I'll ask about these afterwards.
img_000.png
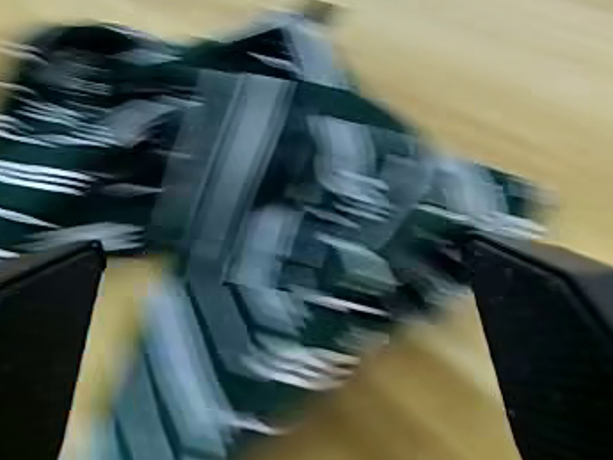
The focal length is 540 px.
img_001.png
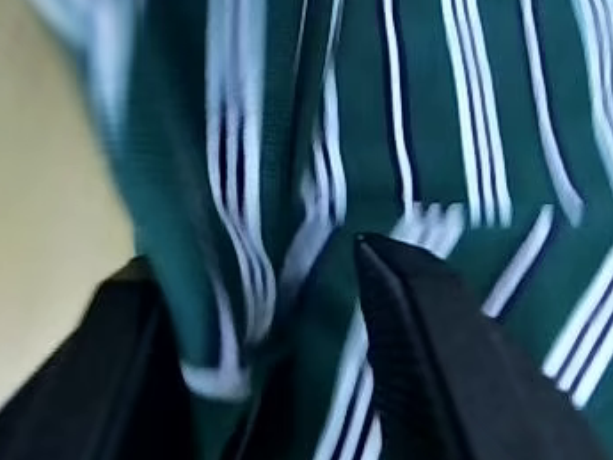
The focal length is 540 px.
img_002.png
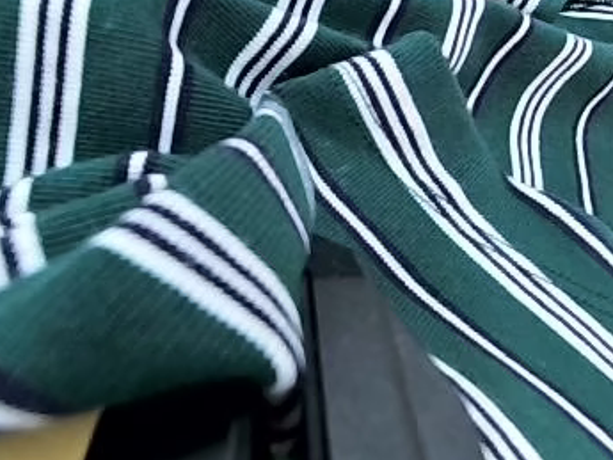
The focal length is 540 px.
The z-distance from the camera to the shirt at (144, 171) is 8.3 centimeters.
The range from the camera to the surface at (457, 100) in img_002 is 12.7 centimeters.
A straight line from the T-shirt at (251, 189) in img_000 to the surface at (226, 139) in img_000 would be 2.1 centimeters long.
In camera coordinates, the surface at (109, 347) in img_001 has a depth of 6.7 centimeters.
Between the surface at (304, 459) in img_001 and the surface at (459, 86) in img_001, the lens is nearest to the surface at (304, 459) in img_001.
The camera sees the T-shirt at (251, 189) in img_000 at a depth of 17.0 centimeters.
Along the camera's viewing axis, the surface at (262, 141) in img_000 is 17.3 centimeters out.
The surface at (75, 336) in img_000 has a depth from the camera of 9.2 centimeters.
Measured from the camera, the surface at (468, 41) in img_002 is 14.2 centimeters away.
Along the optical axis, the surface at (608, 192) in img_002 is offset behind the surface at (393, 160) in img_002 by 3.7 centimeters.
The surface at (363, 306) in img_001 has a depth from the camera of 8.8 centimeters.
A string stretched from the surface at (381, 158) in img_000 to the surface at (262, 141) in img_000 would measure 4.0 centimeters.
